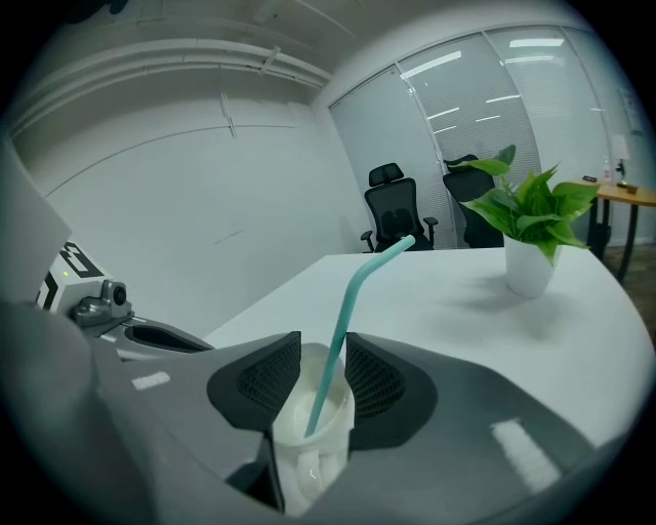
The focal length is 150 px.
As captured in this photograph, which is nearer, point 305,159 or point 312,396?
point 312,396

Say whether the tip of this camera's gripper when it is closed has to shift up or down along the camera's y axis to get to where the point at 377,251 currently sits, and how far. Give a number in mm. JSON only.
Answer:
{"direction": "up", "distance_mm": 130}

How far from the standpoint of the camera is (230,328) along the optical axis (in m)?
0.379

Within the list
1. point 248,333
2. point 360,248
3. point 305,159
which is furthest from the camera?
point 360,248

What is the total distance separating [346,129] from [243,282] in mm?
2242

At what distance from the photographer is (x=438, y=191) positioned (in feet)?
4.631

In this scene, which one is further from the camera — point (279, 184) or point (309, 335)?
point (279, 184)

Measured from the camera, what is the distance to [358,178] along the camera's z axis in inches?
77.67

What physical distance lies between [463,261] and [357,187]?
2014 mm

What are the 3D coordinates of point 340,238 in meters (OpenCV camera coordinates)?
(0.185, -0.297, 2.094)

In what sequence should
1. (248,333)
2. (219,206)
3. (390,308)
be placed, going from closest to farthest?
(390,308) → (248,333) → (219,206)

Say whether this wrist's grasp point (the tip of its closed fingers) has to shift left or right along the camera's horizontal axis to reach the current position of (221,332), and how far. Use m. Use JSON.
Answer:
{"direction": "left", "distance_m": 0.295}

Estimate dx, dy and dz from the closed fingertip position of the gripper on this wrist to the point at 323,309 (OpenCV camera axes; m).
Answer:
(-0.002, 0.059, 0.236)

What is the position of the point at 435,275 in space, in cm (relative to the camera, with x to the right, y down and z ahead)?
(23.2, 3.3, 29.3)

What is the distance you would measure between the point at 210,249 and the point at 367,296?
135.0 cm

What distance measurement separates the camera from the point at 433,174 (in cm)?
136.8

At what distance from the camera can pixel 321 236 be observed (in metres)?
1.882

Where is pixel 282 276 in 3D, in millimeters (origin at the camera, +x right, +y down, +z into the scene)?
(-465, 169, 1565)

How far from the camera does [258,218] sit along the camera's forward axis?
140.0 centimetres

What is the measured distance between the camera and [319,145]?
6.135 feet

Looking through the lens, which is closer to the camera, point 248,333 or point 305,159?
point 248,333

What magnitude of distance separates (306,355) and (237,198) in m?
1.530

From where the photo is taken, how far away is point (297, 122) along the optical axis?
5.416ft

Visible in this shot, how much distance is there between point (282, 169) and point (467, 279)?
184.4 cm

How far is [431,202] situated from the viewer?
4.993 feet

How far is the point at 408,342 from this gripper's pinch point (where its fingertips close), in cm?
16.0

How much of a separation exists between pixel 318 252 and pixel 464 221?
172.1 cm
